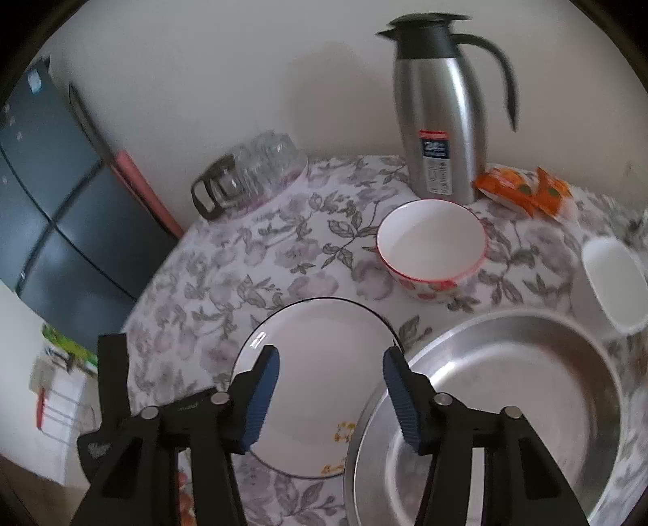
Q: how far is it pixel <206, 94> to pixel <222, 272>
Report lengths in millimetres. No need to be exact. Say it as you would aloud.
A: Five hundred thirty-six millimetres
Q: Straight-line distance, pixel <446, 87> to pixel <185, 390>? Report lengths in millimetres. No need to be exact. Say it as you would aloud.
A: Five hundred ten millimetres
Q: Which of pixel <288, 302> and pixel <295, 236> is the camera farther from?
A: Pixel <295, 236>
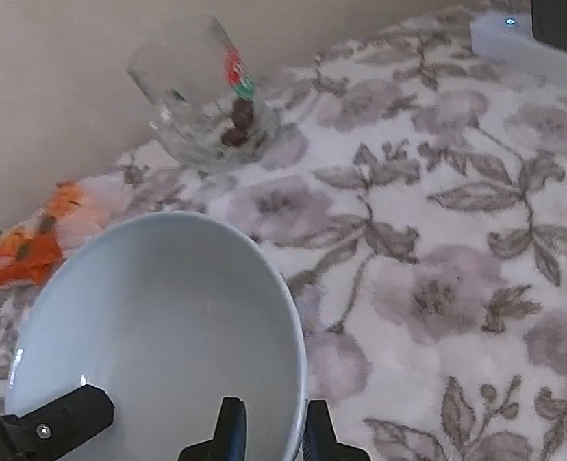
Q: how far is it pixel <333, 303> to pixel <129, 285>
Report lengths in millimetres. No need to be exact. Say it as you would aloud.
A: One hundred twenty-one millimetres
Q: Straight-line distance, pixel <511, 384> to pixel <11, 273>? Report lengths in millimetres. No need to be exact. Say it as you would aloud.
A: Four hundred twenty-eight millimetres
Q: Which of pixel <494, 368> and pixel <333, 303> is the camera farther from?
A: Pixel <333, 303>
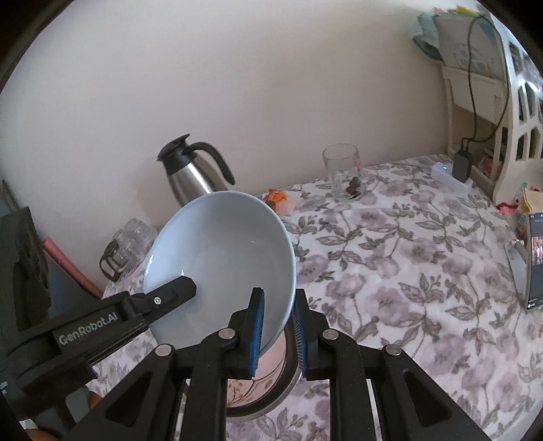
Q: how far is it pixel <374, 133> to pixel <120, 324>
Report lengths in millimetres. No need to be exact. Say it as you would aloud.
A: Six hundred thirty-five millimetres
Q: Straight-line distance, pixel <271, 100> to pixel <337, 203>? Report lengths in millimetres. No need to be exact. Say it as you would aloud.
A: Three hundred ten millimetres
